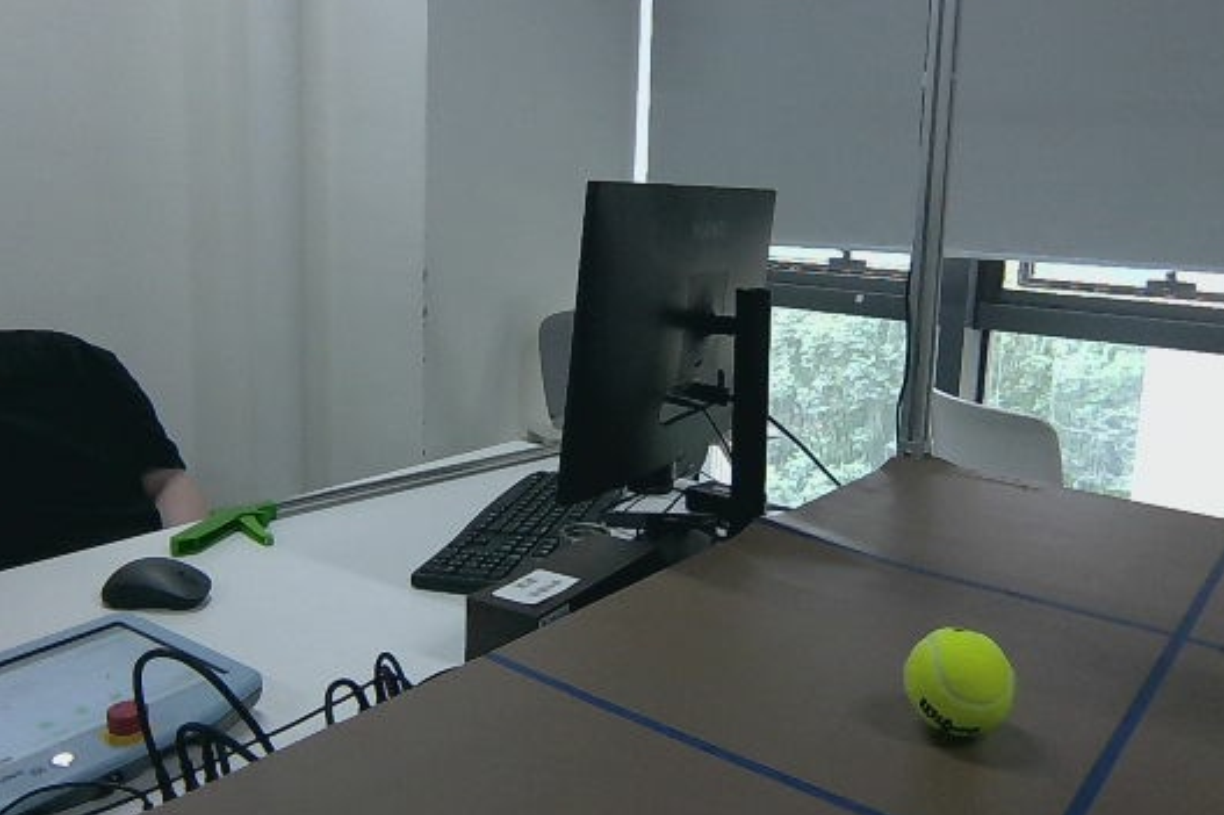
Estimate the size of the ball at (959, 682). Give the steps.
Actual span ~ 6.8 cm
Edge pixels: (959, 628), (959, 737)
Span in the image = 737 - 628 = 109 px
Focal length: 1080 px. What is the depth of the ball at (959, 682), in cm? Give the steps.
Distance = focal length * actual span / span in the image = 1080 * 6.8 / 109 = 67.4 cm
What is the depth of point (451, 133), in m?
2.411
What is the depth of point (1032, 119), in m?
2.527
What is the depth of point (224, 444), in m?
2.695
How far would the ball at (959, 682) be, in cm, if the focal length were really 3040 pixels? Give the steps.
Distance = focal length * actual span / span in the image = 3040 * 6.8 / 109 = 189.7 cm
